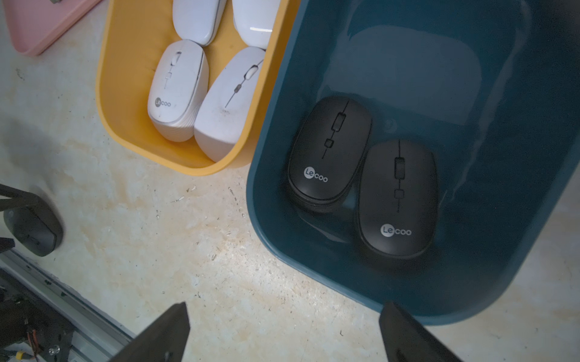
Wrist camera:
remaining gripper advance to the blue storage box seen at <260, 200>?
69 millimetres.
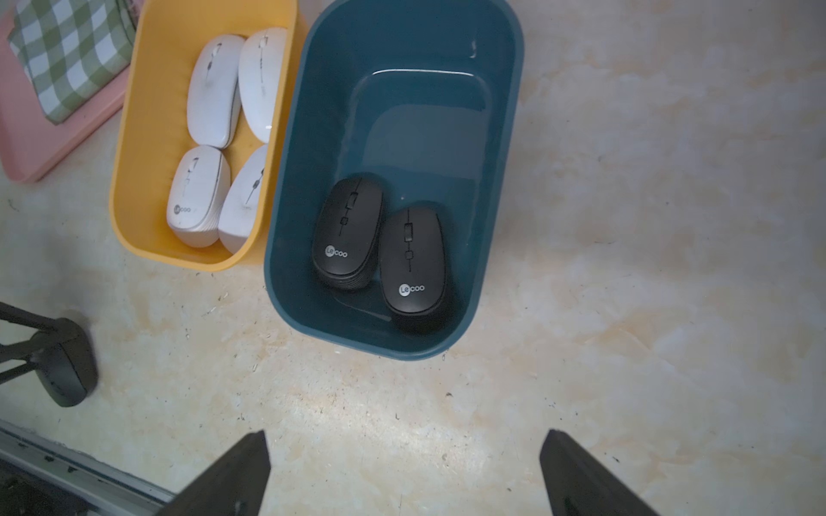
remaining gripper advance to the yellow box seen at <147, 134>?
227 millimetres.
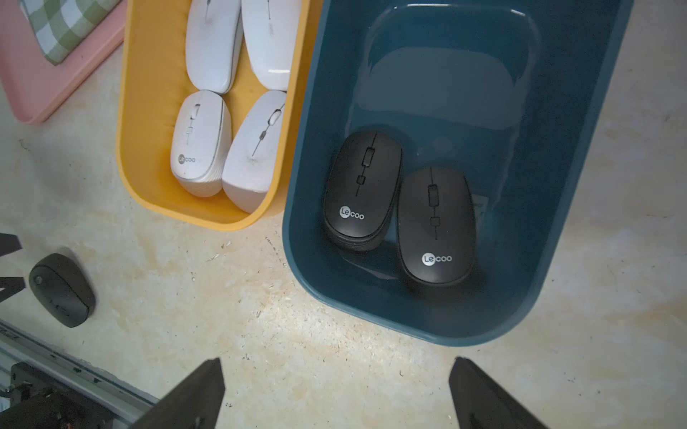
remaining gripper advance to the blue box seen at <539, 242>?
71 millimetres.
